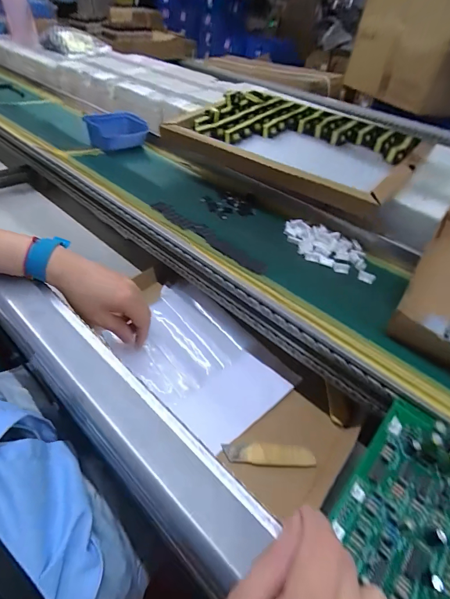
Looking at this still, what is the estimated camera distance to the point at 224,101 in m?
0.65

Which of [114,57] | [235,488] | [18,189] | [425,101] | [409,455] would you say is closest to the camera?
[235,488]

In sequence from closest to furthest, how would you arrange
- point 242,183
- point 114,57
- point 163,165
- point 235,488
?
point 235,488 < point 242,183 < point 163,165 < point 114,57

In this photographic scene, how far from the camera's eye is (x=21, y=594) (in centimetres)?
26.3

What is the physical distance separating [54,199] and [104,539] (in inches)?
25.83

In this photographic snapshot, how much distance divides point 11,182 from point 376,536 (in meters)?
0.89

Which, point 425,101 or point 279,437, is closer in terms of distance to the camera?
point 279,437

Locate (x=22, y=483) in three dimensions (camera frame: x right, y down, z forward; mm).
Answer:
(-186, 169, 301)

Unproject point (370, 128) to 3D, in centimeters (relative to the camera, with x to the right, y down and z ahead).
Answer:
(26.2, -30.8, 59.1)

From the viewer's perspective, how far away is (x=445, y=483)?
25.3 centimetres

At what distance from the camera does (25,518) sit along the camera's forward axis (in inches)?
11.39

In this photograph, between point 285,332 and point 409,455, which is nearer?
point 409,455

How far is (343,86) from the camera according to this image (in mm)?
1524

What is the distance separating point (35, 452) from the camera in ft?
1.06

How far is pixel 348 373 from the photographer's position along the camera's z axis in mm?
338

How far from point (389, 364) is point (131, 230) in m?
0.41

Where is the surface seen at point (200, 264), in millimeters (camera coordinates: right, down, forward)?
(-33, -46, 434)

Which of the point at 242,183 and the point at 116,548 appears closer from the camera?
the point at 116,548

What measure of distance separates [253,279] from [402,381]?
0.19 meters

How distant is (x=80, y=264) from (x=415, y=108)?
1478 mm

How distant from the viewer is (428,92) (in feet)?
3.96

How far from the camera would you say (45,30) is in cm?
117.3

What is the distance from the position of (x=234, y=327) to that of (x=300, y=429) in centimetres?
16.2
